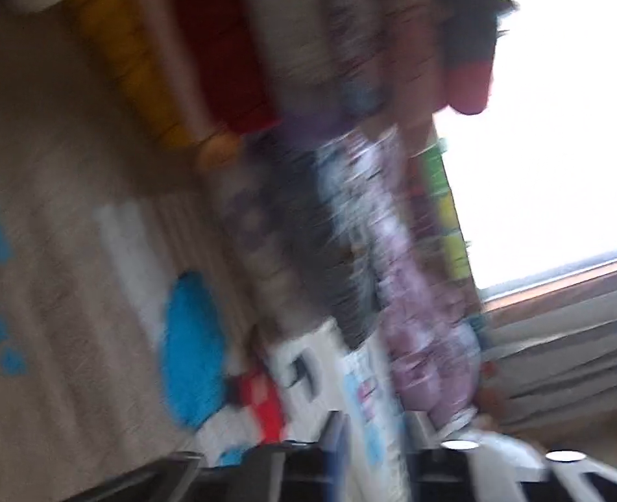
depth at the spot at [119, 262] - 24.9 centimeters.
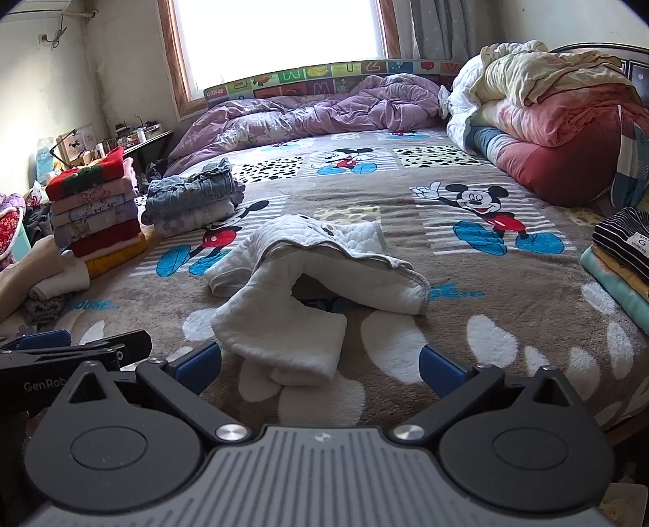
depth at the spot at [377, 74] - 155.0 centimeters.
